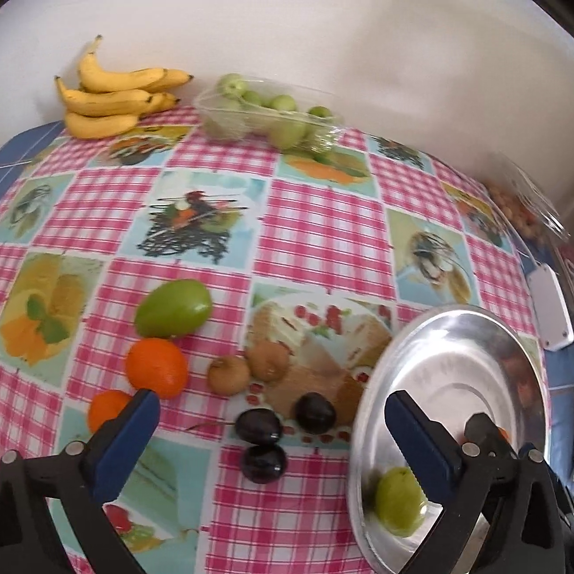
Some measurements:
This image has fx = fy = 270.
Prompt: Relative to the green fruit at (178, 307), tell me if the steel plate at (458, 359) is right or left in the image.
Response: Right.

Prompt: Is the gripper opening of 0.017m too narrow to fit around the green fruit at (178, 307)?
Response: Yes.

